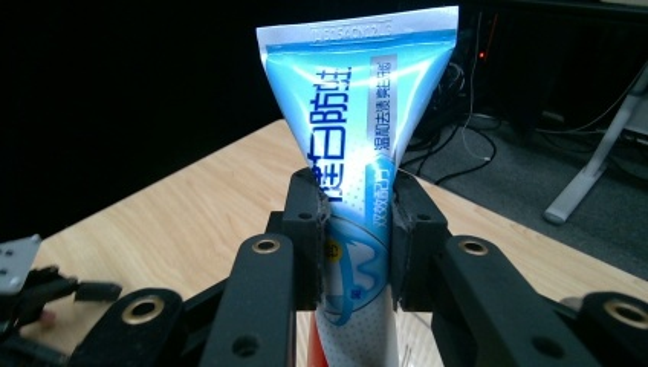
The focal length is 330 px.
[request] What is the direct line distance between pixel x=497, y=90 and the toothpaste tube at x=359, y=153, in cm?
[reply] 183.8 cm
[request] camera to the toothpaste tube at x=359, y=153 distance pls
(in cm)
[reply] 8.9 cm
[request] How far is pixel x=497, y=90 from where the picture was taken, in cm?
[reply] 165.0 cm
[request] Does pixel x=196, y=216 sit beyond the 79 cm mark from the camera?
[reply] No
